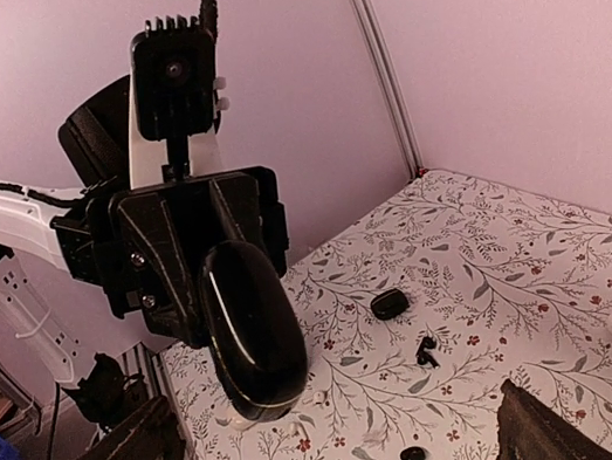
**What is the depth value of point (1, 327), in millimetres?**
605 millimetres

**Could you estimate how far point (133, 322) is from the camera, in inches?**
29 inches

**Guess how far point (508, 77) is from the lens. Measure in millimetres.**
567 millimetres

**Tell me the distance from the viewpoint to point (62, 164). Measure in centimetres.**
59 centimetres

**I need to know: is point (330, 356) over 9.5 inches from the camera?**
Yes

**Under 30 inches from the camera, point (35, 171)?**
Yes

